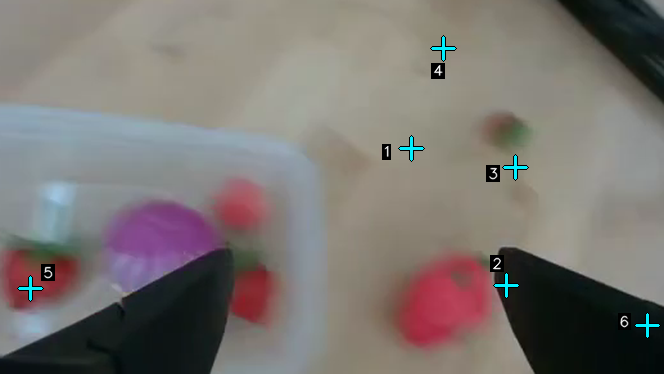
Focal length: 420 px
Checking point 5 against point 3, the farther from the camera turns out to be point 3.
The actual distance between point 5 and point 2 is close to 20.3 centimetres.
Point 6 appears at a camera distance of 6.4 centimetres.
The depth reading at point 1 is 31.7 centimetres.
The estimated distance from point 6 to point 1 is 25.8 centimetres.
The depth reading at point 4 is 35.6 centimetres.
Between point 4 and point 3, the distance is 11.8 centimetres.
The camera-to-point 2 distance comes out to 10.2 centimetres.
